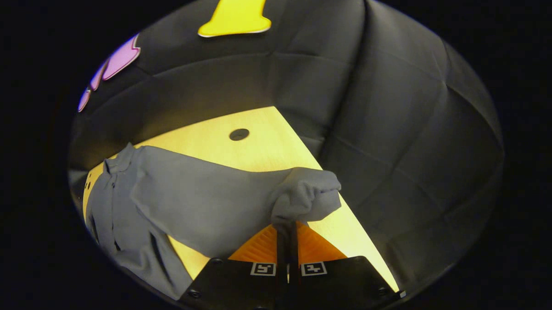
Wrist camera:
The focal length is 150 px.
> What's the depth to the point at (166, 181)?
20.9 centimeters
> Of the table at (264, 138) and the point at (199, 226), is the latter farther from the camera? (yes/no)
No
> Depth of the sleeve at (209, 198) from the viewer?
20.0 centimeters
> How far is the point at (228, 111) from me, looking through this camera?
43.9 centimeters
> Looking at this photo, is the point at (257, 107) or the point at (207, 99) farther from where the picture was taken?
The point at (257, 107)
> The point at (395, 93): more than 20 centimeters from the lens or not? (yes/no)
Yes
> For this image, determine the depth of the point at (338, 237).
16.8 centimeters
